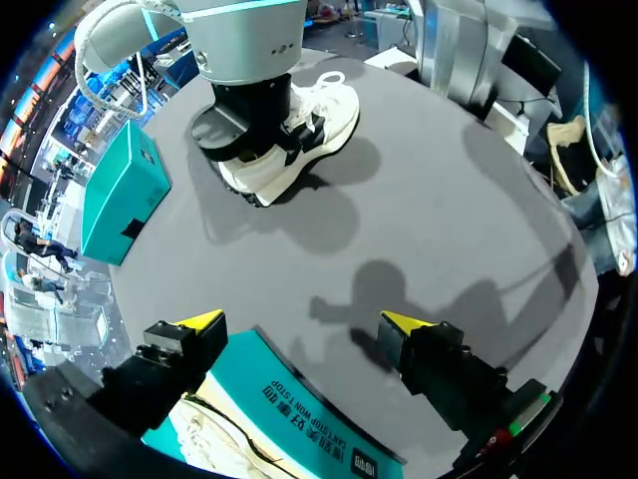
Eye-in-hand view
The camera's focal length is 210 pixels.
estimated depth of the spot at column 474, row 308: 23.1 centimetres
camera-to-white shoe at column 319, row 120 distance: 29.7 centimetres
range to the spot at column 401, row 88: 36.7 centimetres
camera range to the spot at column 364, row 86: 38.8 centimetres
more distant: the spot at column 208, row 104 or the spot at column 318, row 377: the spot at column 208, row 104
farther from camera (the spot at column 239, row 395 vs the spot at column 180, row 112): the spot at column 180, row 112
